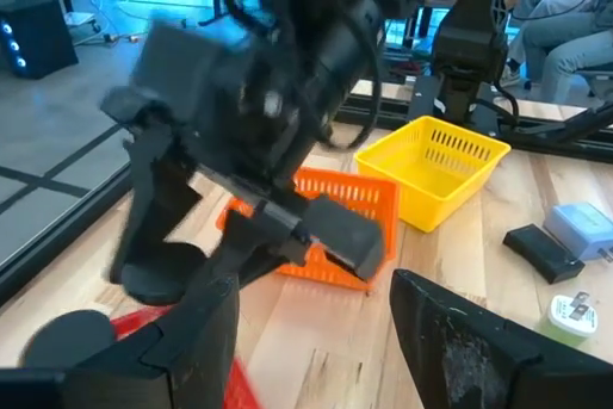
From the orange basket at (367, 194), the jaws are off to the left as seen in the photo.
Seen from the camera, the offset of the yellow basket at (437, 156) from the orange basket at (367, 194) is 113 millimetres right, 56 millimetres up and 105 millimetres forward.
